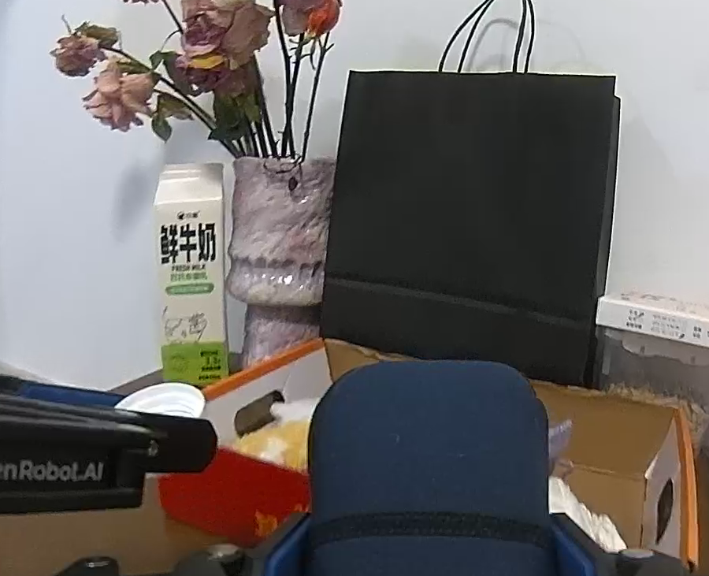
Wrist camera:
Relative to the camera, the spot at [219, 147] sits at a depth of 75.2 cm.
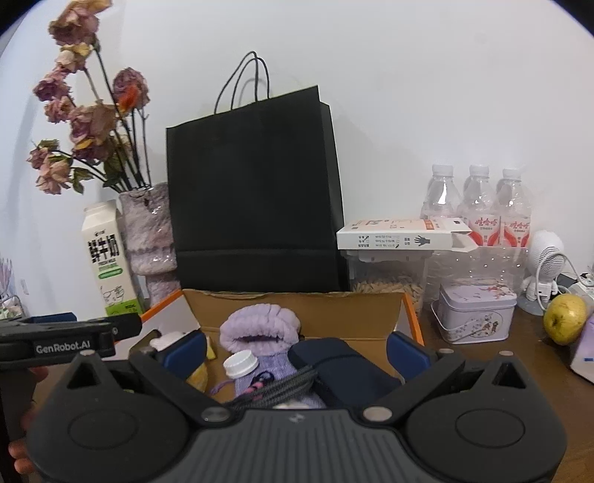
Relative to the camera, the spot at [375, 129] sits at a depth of 37.7 cm.
